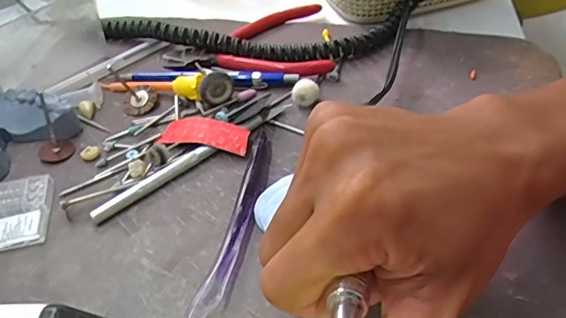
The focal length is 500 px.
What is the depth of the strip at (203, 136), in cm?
31.7
